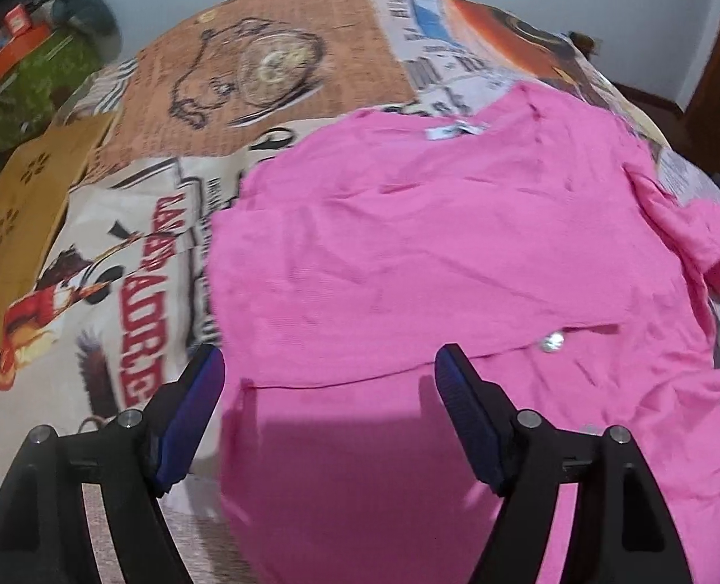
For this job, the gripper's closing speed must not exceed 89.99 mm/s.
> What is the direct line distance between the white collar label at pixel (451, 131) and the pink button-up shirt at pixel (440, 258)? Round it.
14 cm
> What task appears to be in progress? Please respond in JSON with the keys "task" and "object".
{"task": "folding", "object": "pink garment"}
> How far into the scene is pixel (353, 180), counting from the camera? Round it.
22 cm
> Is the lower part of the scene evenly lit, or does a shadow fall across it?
A shadow falls across it
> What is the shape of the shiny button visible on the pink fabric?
Round
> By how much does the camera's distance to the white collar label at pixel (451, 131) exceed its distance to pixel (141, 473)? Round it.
20 cm
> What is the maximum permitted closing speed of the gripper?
89.99 mm/s
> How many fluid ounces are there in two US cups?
There are 16 US fluid ounces in two US cups.
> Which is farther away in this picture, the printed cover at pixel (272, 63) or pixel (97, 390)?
The printed cover at pixel (272, 63)
